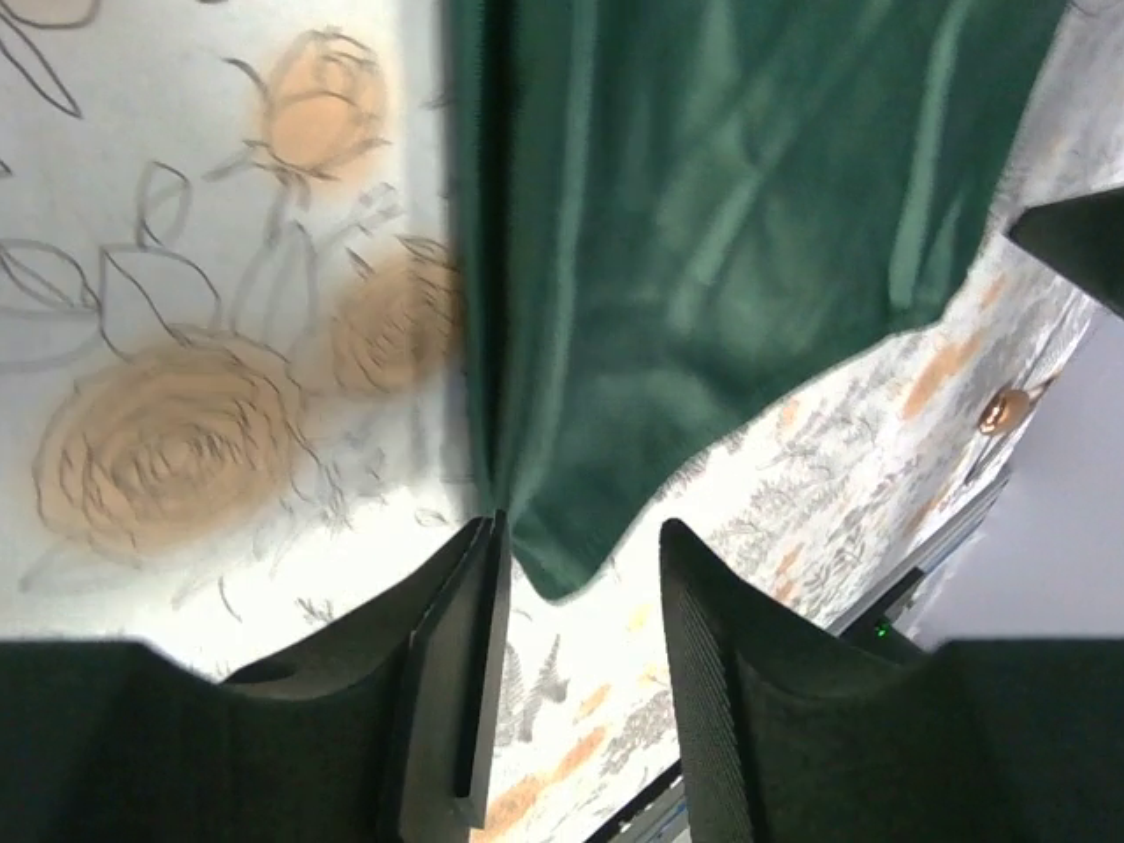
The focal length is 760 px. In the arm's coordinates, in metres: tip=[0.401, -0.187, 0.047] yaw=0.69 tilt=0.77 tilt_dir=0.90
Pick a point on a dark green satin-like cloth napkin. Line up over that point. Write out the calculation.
Dark green satin-like cloth napkin: at (727, 162)
Going straight down, the gripper lands at: (491, 453)
Error right in the image ≈ 0.071 m
Error up in the image ≈ 0.045 m
Image right, in the arm's axes = (cos(yaw), sin(yaw)) = (cos(0.69), sin(0.69)) = (0.771, 0.637)
Image up, in the arm's axes = (-sin(yaw), cos(yaw)) = (-0.637, 0.771)
Move = error right * image right + error up * image up = 0.071 * (0.771, 0.637) + 0.045 * (-0.637, 0.771) = (0.026, 0.080) m
Target = tip + move = (0.401, -0.187) + (0.026, 0.080) = (0.427, -0.107) m
Distance to move = sqrt(0.026^2 + 0.080^2) = 0.084 m
Lined up before moving (within 0.02 m)? 0.084 >= 0.02, so no
